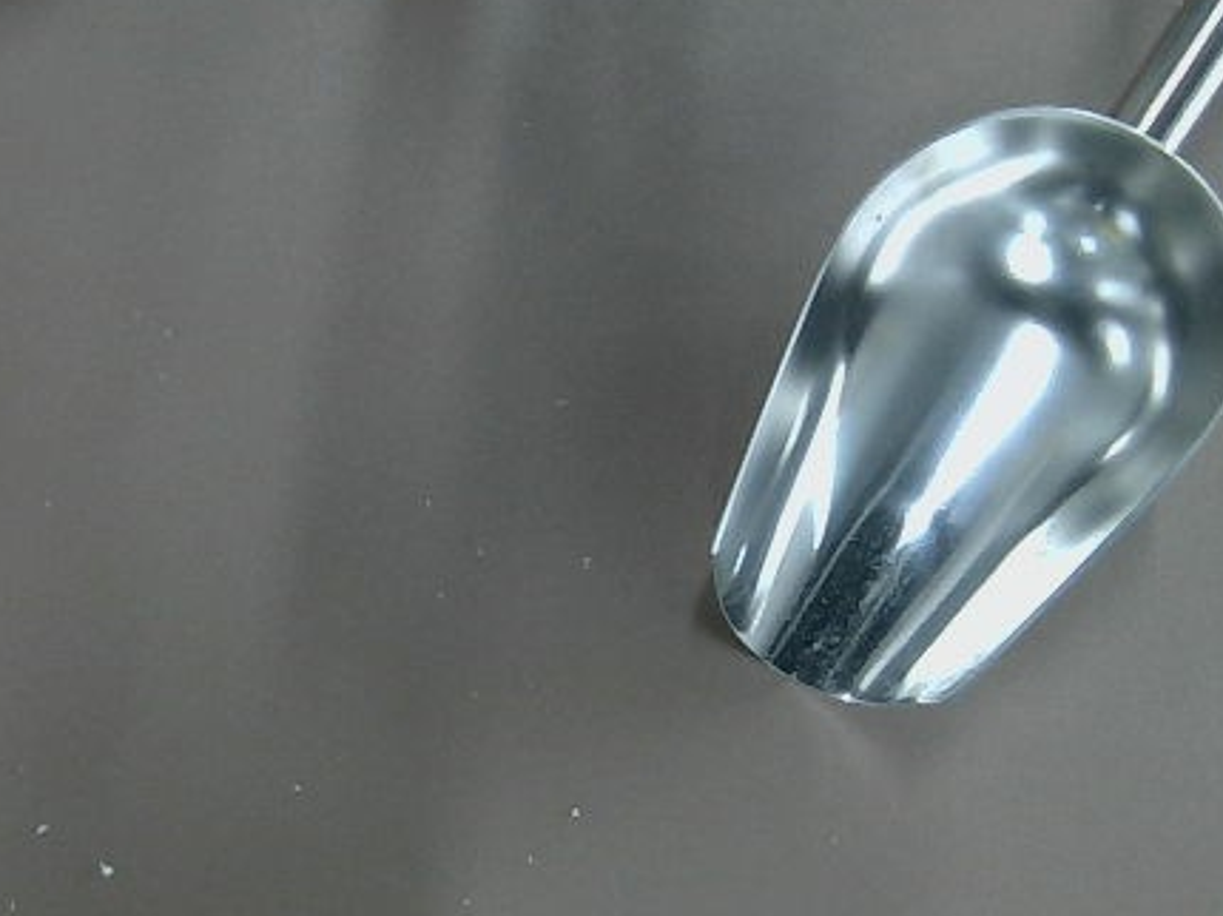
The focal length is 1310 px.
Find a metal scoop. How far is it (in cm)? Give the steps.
Location: (982, 411)
Endpoints: (934, 143), (1217, 420)
Apparent size = √((1217 - 934)² + (420 - 143)²) = 396 px
Physical size ≈ 9.1 cm
Distance from the camera = focal length × physical size / apparent size = 1310 × 9.1 / 396 = 30.1 cm
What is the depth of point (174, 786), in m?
0.329
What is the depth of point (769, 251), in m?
0.346
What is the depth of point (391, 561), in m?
0.336
